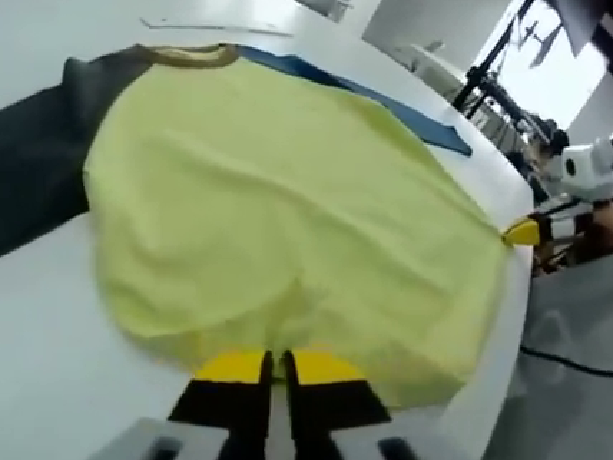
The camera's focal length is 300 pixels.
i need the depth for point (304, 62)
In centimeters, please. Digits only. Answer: 36.0
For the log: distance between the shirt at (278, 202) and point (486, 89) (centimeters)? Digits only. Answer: 96.9
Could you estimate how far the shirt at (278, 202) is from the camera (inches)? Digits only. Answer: 7.5
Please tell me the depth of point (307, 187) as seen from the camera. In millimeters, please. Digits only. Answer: 215
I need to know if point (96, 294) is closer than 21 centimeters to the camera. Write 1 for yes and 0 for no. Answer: 1
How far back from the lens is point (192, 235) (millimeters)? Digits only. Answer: 151
